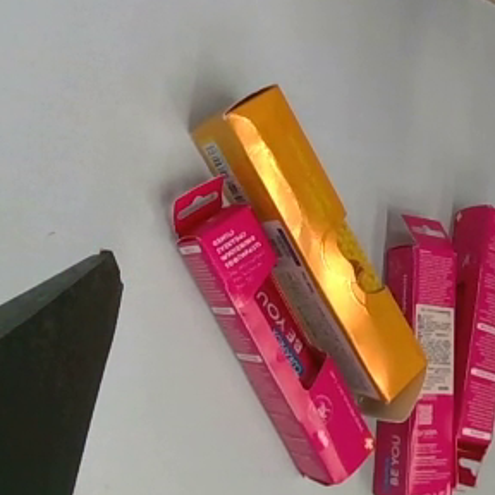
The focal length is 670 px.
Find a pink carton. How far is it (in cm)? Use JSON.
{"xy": [227, 251], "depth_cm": 34.9}
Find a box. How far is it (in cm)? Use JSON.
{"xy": [253, 145], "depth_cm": 35.0}
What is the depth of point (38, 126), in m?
0.337
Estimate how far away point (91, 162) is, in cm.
35.0
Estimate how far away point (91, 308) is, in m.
0.133
